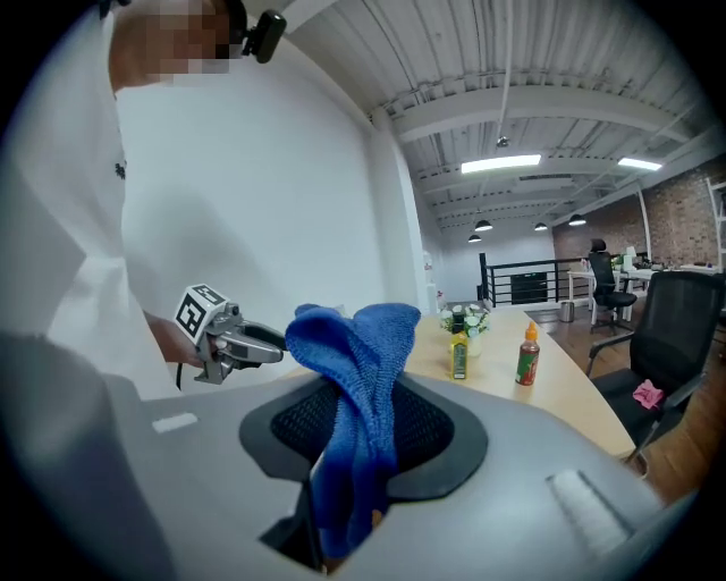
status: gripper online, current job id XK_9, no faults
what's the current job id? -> XK_9
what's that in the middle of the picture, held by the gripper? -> it's a blue cloth that looks like a towel.
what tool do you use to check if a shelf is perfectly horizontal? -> a spirit level
Judging by depth only, is the yellow-green bottle located at (457,354) nearer to the viewer than point (311,173)? -> Yes
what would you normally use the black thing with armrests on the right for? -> sitting at a desk
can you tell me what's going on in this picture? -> a gripper is holding some fabric near a light wooden table in an open office, with a person in white standing on the left.
What is the true 3D distance from point (323,264) to the yellow-green bottle located at (457,354)? Answer in centimeters. Tell me briefly. -> Straight line: 72cm.
Is point (487,160) nearer to the point the photo was taken from than point (483,281)? -> Yes
